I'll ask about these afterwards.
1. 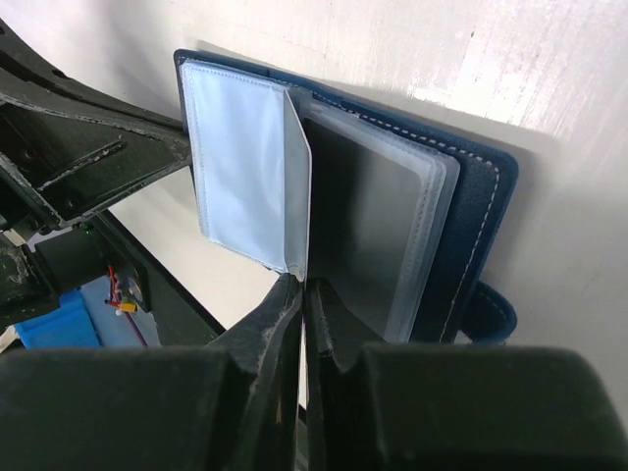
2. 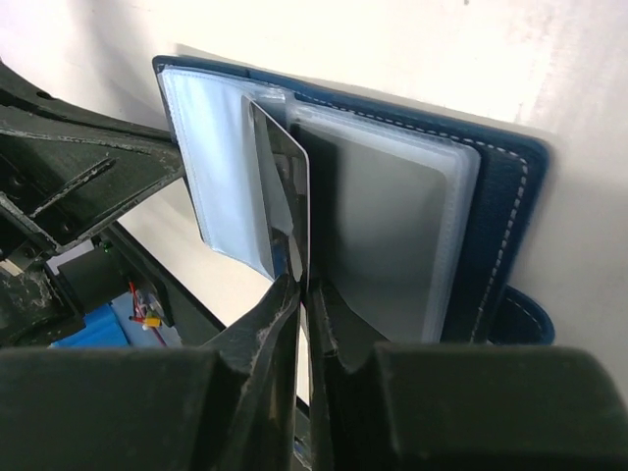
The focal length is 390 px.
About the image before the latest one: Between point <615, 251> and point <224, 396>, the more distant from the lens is point <615, 251>.
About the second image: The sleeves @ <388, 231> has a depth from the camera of 0.112 metres.
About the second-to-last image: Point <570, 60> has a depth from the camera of 0.084 metres.
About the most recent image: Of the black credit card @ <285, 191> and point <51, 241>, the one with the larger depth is point <51, 241>.
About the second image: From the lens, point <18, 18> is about 0.326 metres away.
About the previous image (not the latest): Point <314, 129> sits 0.134 metres from the camera.
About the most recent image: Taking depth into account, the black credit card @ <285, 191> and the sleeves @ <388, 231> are 0.042 metres apart.
